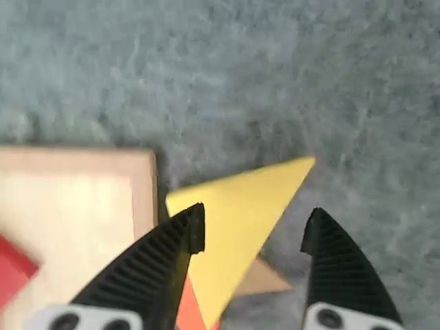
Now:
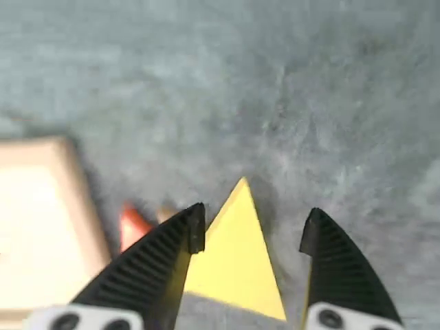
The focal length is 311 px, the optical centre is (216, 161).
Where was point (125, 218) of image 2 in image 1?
hidden
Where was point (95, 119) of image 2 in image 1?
[182, 136]
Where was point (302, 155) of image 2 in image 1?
[371, 193]
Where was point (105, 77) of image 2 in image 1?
[202, 99]
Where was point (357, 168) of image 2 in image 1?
[419, 210]
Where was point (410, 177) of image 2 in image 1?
out of view
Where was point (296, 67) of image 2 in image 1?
[377, 110]
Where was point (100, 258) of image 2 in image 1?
hidden
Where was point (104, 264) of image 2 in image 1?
hidden
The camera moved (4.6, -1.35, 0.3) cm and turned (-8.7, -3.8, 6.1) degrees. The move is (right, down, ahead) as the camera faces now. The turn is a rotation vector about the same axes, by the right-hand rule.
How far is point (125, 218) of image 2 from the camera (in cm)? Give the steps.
Match in image 1: hidden, so can't triangulate
Depth by eye ≈ 15.7 cm
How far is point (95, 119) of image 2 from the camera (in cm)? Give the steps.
Match in image 1: (182, 136)
Lens distortion: small
Corrected for the turn = (182, 136) rotated by (8.7, 3.8, -6.1) degrees = (197, 91)
Parallax in x = 197 - 95 = 102 px
Pixels from centre = 197 - 216 = -19 px
Depth = (focal length * move right - pixels from centre * move ahead) / parallax = (311 * 4.6 - (-19) * 0.3) / 102 = (1430.6 - (-5.7)) / 102 = 1436.3 / 102 = 14.1 cm
